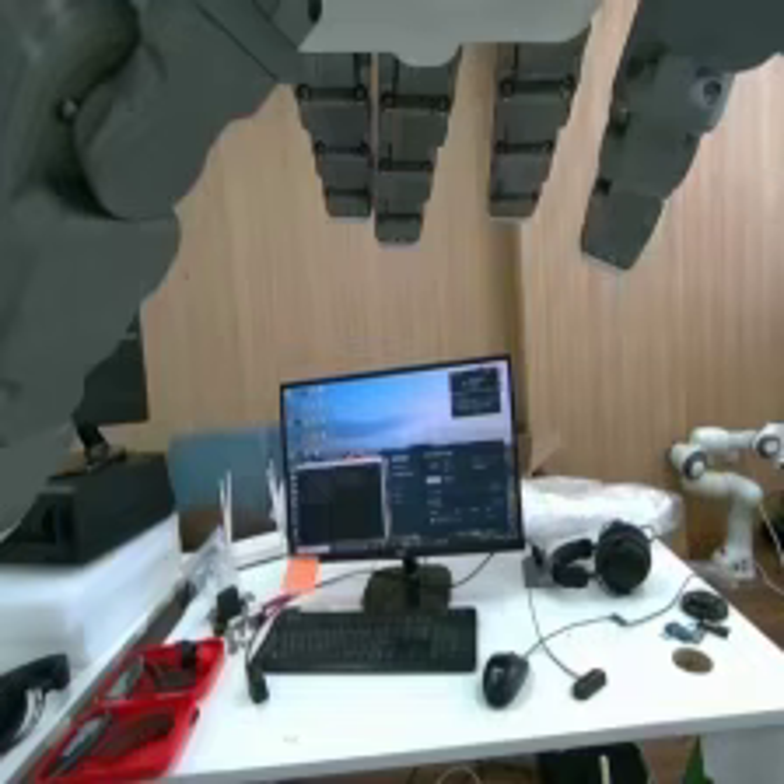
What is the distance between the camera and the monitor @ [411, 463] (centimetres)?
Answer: 107.9
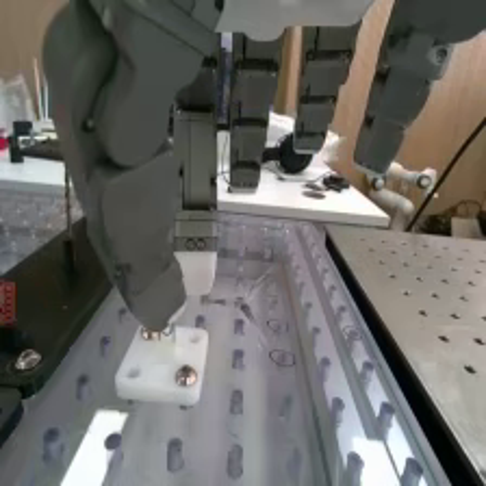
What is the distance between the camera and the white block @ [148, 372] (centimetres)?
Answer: 14.1
